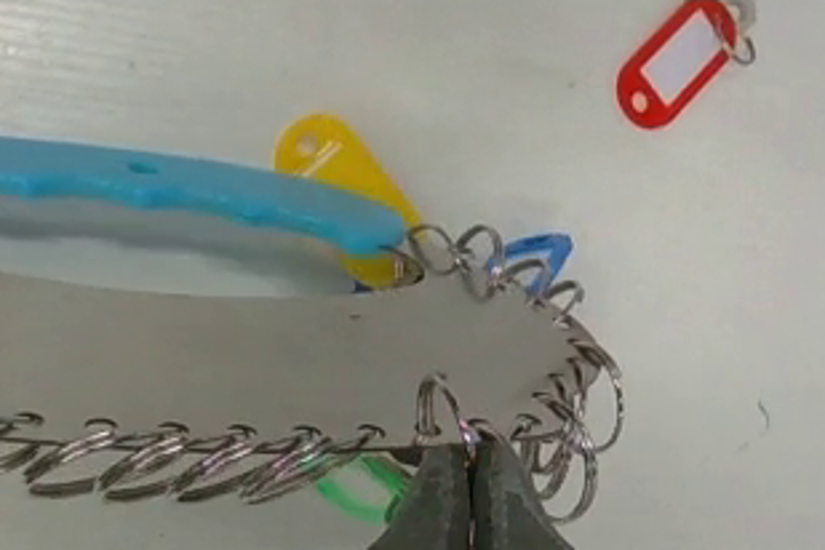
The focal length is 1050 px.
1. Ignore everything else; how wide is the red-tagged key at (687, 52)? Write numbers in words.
Twenty-two millimetres.
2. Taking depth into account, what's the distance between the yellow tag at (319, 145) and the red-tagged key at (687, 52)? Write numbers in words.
One hundred nineteen millimetres.
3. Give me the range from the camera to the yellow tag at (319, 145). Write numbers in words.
Two hundred sixty millimetres.
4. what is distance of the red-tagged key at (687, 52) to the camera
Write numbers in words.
Three hundred nine millimetres.
